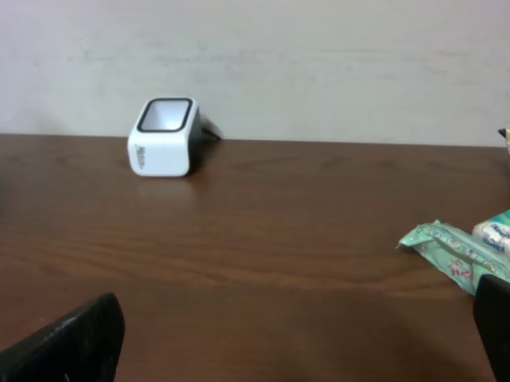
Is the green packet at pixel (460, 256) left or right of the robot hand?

right

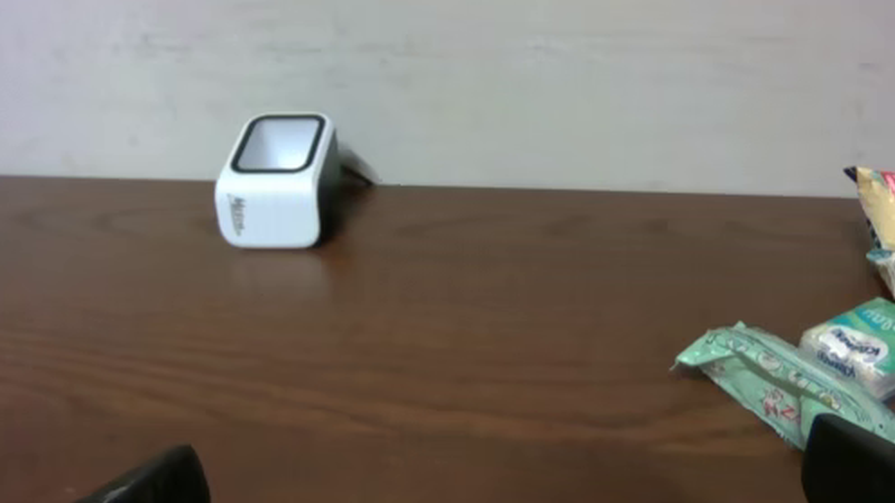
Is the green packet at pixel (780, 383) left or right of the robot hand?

right

